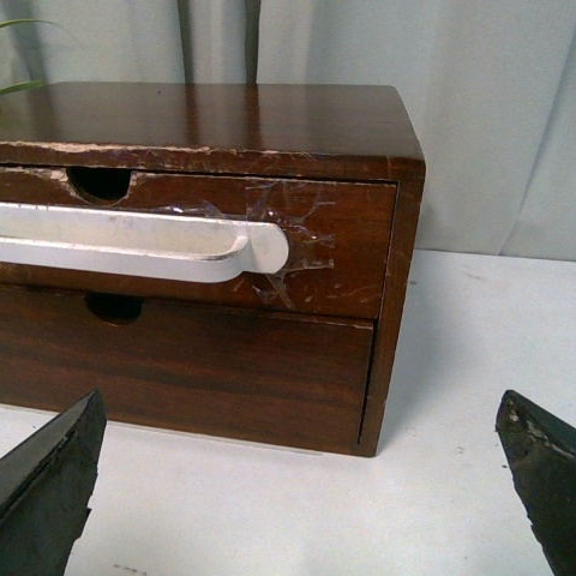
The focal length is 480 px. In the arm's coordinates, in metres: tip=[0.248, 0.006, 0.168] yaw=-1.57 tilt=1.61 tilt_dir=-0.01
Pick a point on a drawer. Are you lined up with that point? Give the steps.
Drawer: pixel (348, 252)
Spot straight below the gripper: below the image
Error right in the image ≈ 0.043 m
Error up in the image ≈ 0.158 m
Image right, in the arm's axes = (cos(yaw), sin(yaw)) = (cos(-1.57), sin(-1.57)) = (0.001, -1.000)
Image up, in the arm's axes = (-sin(yaw), cos(yaw)) = (1.000, 0.001)
Move = error right × image right + error up × image up = 0.043 × (0.001, -1.000) + 0.158 × (1.000, 0.001) = (0.158, -0.043) m
New position = tip + move = (0.248, 0.006) + (0.158, -0.043) = (0.406, -0.037) m
Distance to move = √(0.158² + (-0.043)²) = 0.164 m
Lined up (within 0.02 m)? 0.164 ≥ 0.02, so no
